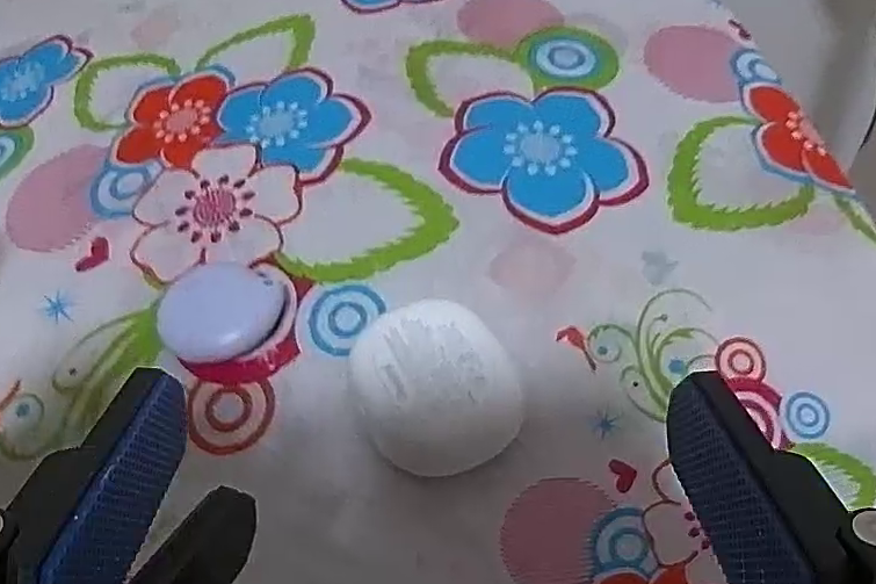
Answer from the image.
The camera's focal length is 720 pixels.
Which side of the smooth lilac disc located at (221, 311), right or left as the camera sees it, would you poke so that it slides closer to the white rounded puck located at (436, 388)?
left

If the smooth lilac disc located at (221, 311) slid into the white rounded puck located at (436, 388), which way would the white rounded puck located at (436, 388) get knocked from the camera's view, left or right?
right

